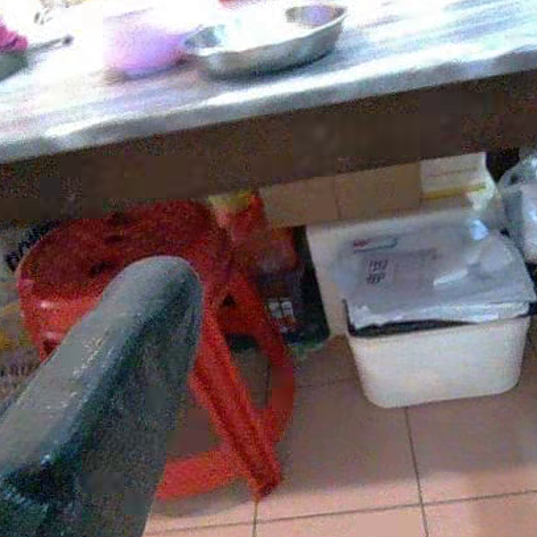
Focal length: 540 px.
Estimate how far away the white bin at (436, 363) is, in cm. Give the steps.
True size ~ 29.8 cm
Edges: (359, 372), (523, 355)
Size in the image = sqrt((523 - 359)**2 + (372 - 355)**2) = 165 px
Distance = focal length * true size / size in the image = 540 * 29.8 / 165 = 97.5 cm
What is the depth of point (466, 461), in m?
0.930
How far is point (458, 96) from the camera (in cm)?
44.6
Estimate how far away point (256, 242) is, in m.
1.069
